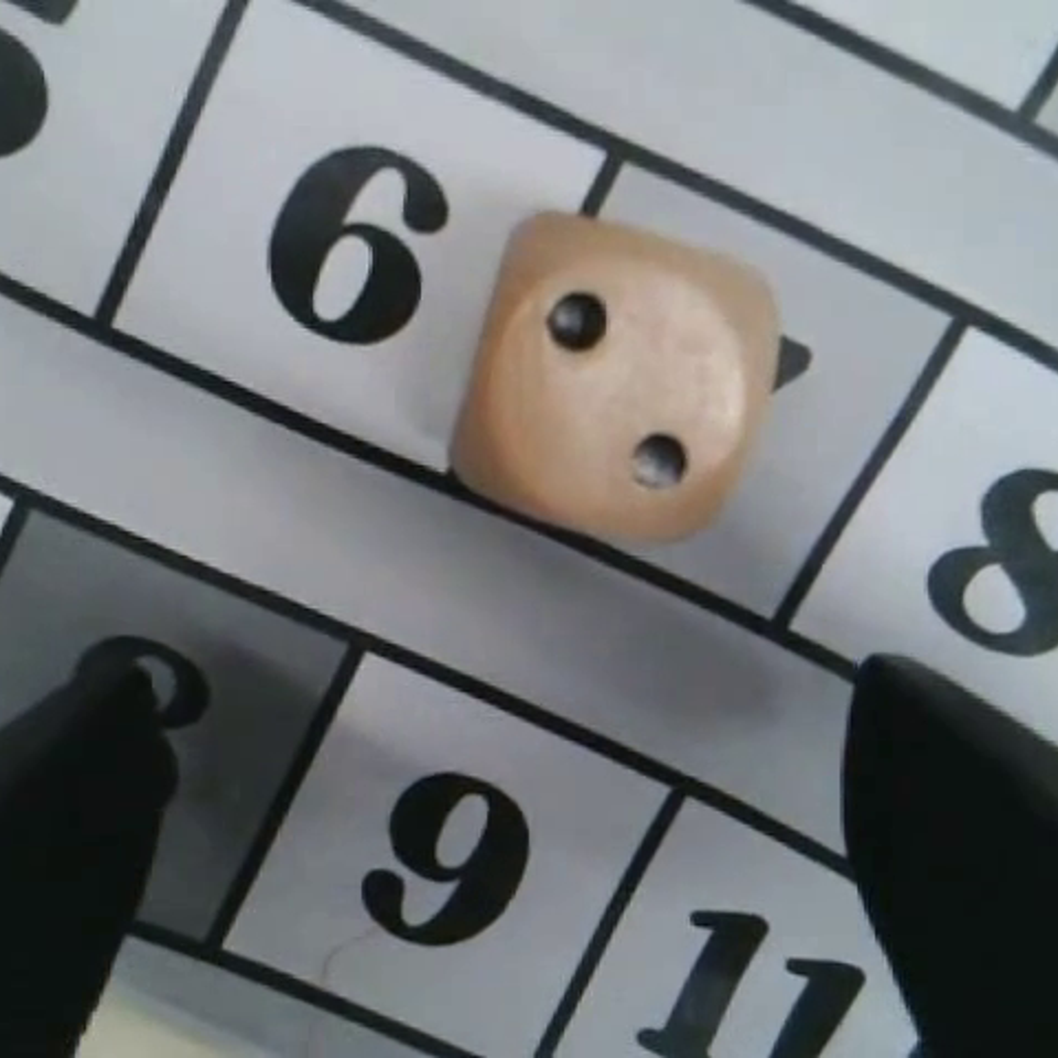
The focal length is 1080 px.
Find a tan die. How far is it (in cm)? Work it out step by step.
Location: (618, 391)
Edges: (580, 529), (661, 238)
Apparent size = √((661 − 580)² + (529 − 238)²) = 302 px
Real size ≈ 3.0 cm
Depth = focal length × real size ÷ apparent size = 1080 × 3.0 ÷ 302 = 10.7 cm
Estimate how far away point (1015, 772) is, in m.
0.089
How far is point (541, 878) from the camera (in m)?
0.144
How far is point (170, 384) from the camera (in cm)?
13.3
